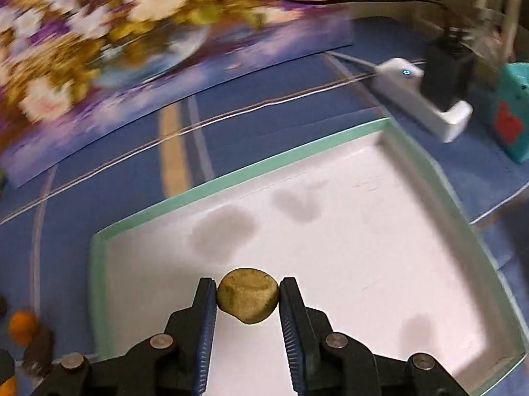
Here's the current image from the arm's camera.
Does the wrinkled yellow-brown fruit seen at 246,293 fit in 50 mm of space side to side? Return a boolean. true
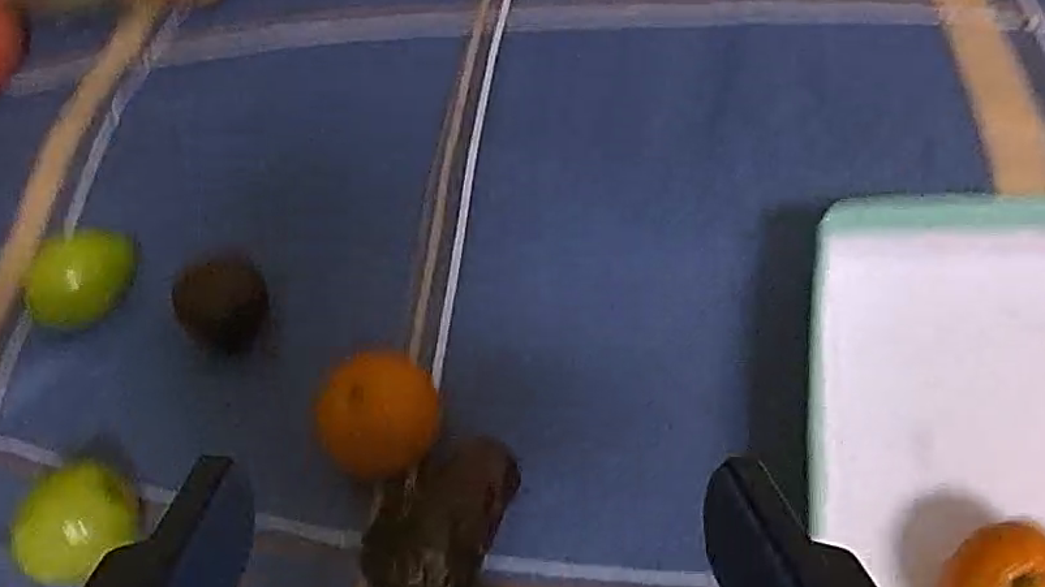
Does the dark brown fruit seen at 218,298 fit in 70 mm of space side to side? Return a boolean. true
